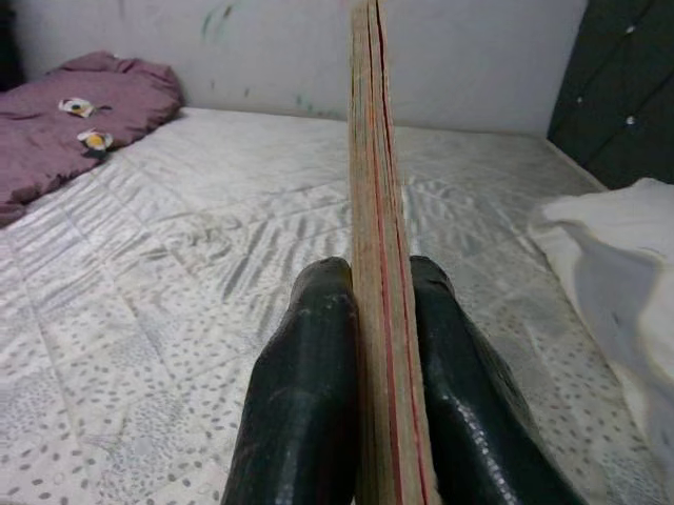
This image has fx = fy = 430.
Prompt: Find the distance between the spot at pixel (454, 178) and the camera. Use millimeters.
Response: 1067mm

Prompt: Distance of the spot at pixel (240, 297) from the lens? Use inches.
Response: 24in

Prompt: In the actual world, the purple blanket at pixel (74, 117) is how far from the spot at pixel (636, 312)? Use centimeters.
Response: 137cm

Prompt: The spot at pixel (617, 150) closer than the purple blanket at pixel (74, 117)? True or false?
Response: true

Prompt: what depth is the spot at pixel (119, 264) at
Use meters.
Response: 0.66m

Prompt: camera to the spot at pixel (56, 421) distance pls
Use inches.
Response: 17in

